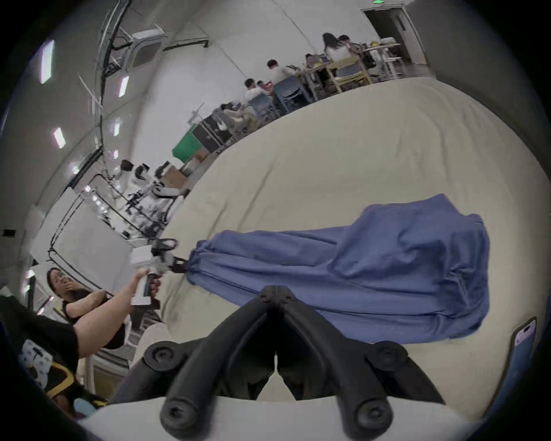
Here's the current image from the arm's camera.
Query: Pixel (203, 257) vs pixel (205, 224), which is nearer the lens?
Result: pixel (203, 257)
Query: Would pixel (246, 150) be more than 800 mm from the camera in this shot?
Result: yep
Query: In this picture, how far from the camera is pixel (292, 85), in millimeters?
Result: 2166 mm
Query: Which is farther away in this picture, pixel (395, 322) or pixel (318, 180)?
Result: pixel (318, 180)
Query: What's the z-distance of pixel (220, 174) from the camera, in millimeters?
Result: 1019 mm
